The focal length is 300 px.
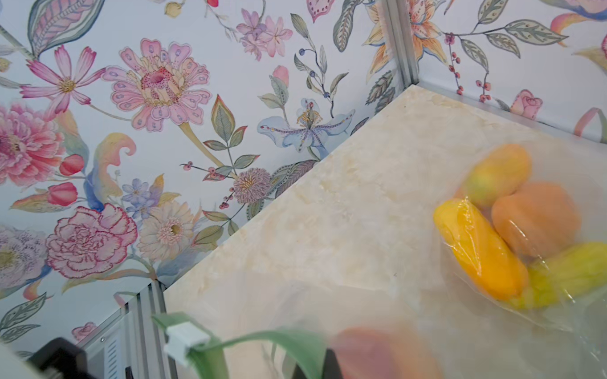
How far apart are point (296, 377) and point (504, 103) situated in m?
0.62

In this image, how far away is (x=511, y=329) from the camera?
33.3 cm

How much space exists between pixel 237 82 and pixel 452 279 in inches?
18.70

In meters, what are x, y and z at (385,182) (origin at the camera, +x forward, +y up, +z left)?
(0.550, 0.012, -0.156)

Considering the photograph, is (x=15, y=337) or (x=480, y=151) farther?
(x=15, y=337)

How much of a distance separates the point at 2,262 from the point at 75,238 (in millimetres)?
102

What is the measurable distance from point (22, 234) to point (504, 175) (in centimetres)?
71.5

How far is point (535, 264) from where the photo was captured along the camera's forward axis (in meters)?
0.28

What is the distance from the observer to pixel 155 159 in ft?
1.84

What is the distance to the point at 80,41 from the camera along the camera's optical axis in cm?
44.5

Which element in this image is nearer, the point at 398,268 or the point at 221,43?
the point at 398,268

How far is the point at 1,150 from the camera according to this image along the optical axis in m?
0.46

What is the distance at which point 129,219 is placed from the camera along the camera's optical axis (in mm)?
590

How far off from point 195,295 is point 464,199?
50.8 centimetres

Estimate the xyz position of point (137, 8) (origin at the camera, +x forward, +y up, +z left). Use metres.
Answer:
(0.456, 0.242, 0.237)

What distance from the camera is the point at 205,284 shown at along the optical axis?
597 mm

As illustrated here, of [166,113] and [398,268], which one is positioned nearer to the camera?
[398,268]

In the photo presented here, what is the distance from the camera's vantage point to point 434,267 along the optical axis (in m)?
0.42

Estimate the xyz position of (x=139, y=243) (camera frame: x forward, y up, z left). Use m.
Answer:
(0.619, -0.103, 0.326)

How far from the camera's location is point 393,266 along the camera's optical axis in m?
0.45

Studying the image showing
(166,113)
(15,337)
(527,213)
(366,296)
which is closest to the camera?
(527,213)

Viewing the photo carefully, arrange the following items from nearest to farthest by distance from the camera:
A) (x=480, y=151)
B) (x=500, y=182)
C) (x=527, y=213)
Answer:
(x=527, y=213) < (x=500, y=182) < (x=480, y=151)

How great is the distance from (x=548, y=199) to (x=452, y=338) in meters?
0.19
